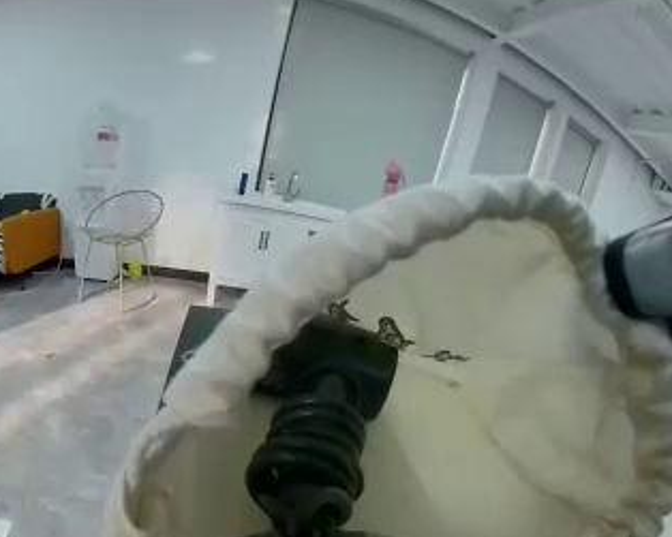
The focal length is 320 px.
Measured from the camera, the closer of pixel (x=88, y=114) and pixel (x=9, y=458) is pixel (x=9, y=458).
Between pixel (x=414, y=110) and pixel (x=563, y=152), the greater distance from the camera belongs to pixel (x=563, y=152).
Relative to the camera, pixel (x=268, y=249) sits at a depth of 2.26 meters.
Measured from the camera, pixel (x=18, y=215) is 1.90 meters away.
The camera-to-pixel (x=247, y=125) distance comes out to 2.44 meters.
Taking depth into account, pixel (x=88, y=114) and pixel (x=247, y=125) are 1.20 meters apart.
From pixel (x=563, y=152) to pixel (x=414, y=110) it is 1.79 meters.
